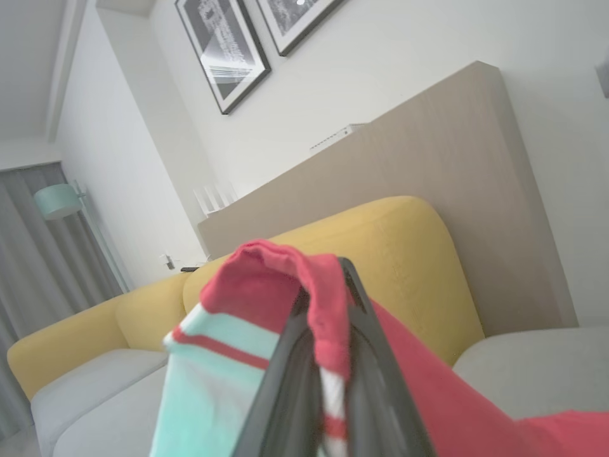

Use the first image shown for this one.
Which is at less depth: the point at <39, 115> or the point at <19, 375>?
point at <19, 375>
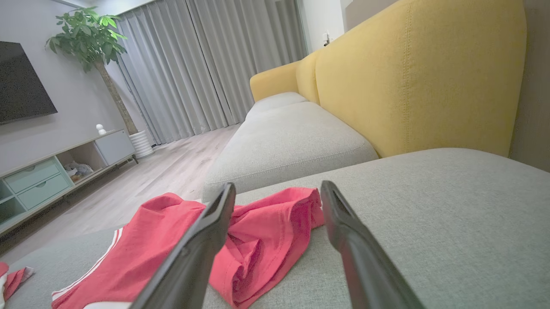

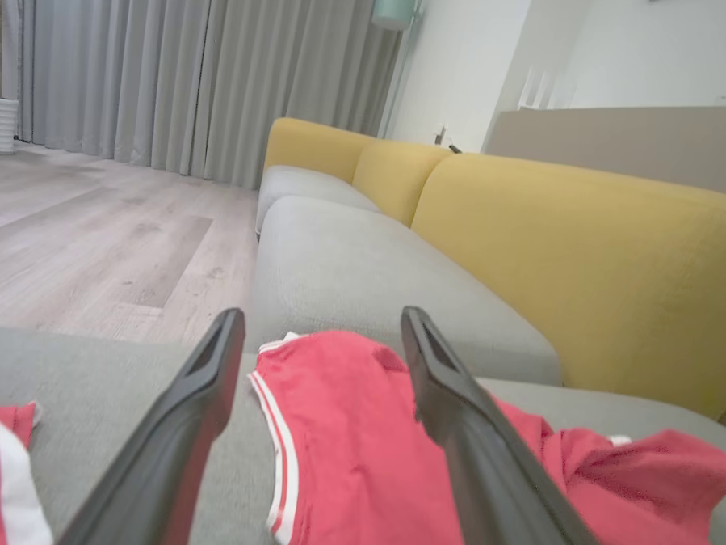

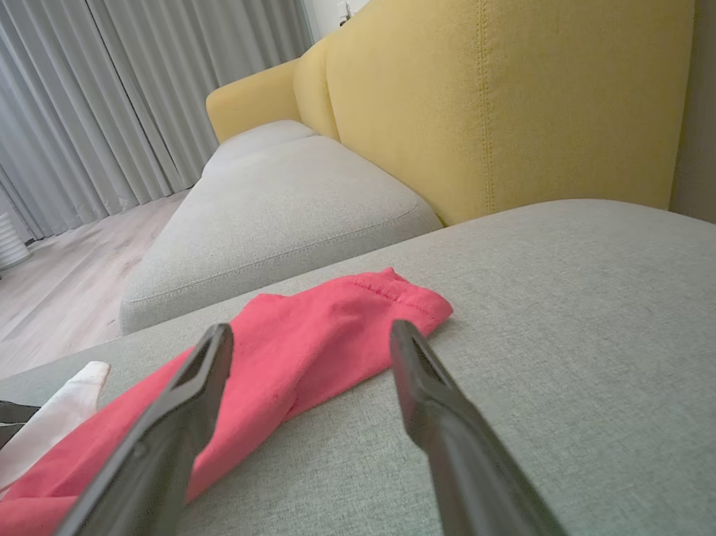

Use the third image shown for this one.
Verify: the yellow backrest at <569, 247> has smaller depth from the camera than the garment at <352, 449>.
No
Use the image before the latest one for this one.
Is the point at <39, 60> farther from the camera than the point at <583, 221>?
Yes
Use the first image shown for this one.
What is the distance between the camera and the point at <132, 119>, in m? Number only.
1.77
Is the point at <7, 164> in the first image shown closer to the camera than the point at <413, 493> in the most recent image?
No
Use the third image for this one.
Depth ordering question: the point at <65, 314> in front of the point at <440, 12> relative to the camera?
Yes
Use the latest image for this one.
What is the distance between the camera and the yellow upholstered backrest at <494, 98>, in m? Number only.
0.52
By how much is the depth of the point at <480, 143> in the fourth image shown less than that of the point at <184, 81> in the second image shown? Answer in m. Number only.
2.78
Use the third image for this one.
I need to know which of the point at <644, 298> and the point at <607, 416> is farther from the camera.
point at <644, 298>
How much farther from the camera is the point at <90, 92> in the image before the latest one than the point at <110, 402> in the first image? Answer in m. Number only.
1.79
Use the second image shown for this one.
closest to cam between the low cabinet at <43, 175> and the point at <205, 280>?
point at <205, 280>
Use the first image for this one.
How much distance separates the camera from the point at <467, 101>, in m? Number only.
0.70
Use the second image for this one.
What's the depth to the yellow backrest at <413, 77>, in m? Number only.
0.46
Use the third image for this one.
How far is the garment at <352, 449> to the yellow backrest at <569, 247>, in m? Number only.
0.77
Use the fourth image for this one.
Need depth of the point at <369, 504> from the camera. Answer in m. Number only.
0.18
